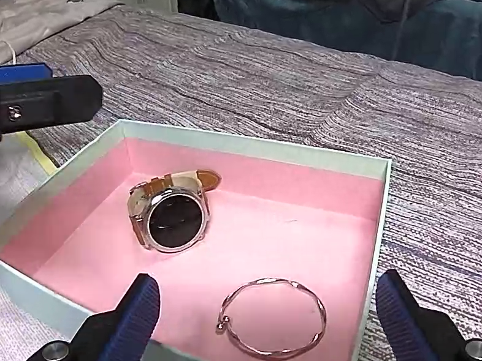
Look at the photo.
I'd like to know the width of the leather-strapped watch. Tell me briefly.
Answer: Measured across, the leather-strapped watch comes to 4.7 cm.
farther from camera: the leather-strapped watch or the box? Answer in a sentence.
Answer: Out of the leather-strapped watch and the box, the one further from the camera is the box.
Measure how far the leather-strapped watch seen at x=165, y=208 and the box seen at x=302, y=213 are from each other. Answer in a sentence.
Answer: The real-world distance between the leather-strapped watch seen at x=165, y=208 and the box seen at x=302, y=213 is approximately 8.9 cm.
